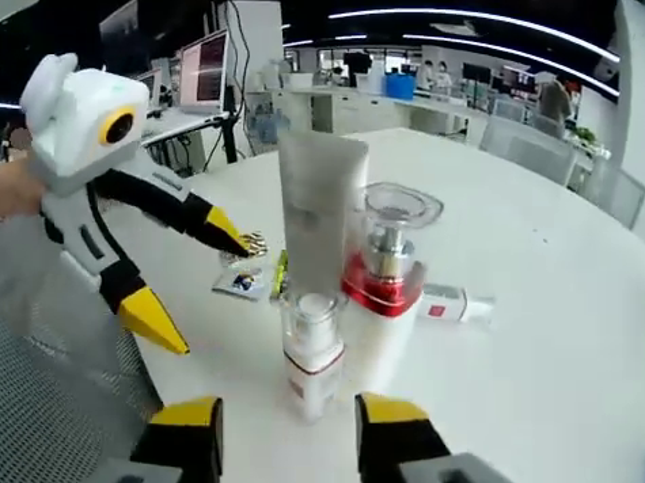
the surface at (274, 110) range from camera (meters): 3.560
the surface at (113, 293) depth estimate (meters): 0.120
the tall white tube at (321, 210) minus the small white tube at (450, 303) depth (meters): -0.112
